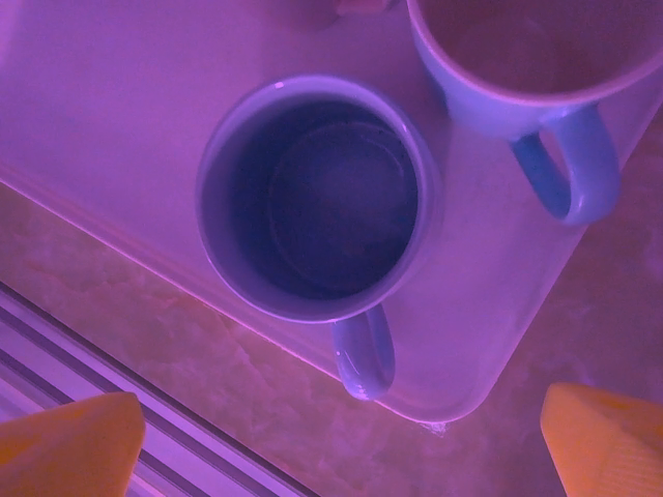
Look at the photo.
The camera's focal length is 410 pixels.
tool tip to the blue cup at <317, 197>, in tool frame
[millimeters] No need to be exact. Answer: 11 left, 3 up, 149 forward
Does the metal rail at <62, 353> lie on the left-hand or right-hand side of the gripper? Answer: left
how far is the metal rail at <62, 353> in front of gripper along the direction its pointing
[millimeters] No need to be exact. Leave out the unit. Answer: 158
